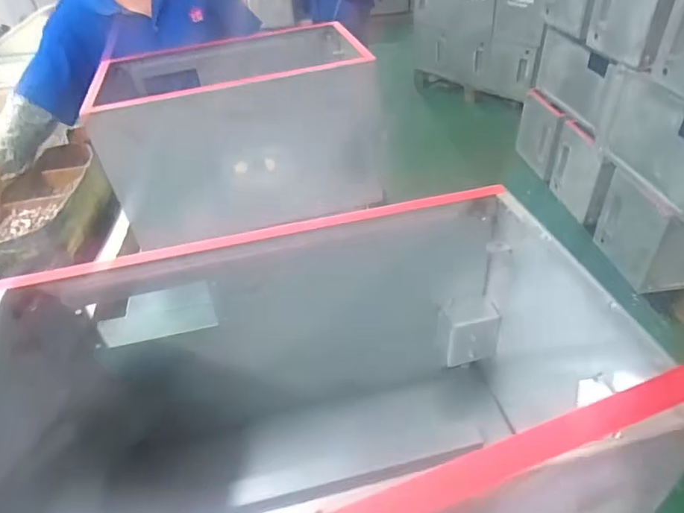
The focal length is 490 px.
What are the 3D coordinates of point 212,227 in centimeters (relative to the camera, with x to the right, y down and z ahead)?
(-26.5, -5.8, 99.5)

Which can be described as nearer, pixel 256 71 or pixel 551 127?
pixel 256 71

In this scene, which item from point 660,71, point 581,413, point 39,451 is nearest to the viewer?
point 581,413

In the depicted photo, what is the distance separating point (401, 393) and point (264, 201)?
48.2 cm

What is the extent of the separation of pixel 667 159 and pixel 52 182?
5.422ft

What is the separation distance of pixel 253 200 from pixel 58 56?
1.928ft

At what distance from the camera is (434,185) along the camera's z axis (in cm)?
264.9

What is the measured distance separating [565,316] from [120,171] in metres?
0.792

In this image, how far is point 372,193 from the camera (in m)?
1.052

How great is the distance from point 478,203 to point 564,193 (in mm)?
1654

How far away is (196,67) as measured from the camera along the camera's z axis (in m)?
1.104

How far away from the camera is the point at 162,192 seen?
3.091ft

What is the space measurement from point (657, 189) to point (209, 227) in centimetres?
133.5

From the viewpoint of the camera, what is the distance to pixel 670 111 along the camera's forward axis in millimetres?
1411

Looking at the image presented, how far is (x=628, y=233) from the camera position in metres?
1.603

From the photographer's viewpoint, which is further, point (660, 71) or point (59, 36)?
point (660, 71)

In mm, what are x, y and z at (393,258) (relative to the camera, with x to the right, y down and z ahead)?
(67, 3, 633)

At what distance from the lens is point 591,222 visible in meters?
1.891

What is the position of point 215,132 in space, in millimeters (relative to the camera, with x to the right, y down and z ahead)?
(-244, -239, 938)

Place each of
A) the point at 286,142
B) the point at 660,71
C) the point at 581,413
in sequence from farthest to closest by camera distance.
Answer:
1. the point at 660,71
2. the point at 286,142
3. the point at 581,413

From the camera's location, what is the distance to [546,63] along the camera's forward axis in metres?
2.105

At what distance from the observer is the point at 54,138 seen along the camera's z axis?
4.012 feet

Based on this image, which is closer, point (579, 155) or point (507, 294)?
point (507, 294)
